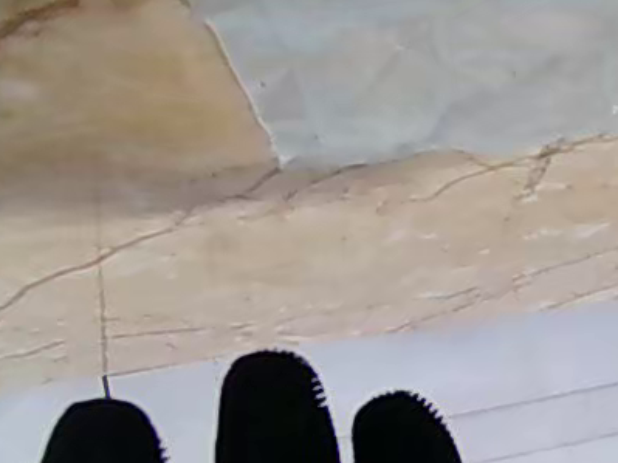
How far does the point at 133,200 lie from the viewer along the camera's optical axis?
0.751 feet

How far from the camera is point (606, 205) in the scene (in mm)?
268

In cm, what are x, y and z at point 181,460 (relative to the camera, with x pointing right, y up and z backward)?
(-5.9, -11.2, -42.0)

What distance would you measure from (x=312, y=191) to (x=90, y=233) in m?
0.060

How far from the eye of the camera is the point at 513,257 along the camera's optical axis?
31.0cm

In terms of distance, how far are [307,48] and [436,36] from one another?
0.081ft

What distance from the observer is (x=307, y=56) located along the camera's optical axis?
6.80 inches

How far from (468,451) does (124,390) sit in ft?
0.559

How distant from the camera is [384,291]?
336 millimetres

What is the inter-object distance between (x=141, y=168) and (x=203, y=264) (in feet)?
0.238

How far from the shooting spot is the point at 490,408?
0.424 metres

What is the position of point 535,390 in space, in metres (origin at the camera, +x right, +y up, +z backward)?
(0.118, -0.083, -0.426)

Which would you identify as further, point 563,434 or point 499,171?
point 563,434

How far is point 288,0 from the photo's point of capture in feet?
0.513

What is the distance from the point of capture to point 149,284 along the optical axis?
29.4cm

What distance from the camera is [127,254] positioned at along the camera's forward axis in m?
0.267

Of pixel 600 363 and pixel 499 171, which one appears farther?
pixel 600 363

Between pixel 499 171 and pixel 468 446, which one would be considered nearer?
pixel 499 171

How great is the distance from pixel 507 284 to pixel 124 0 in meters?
0.230

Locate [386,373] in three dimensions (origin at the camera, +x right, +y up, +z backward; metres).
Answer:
(0.040, -0.073, -0.429)

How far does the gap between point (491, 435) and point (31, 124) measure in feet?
0.987
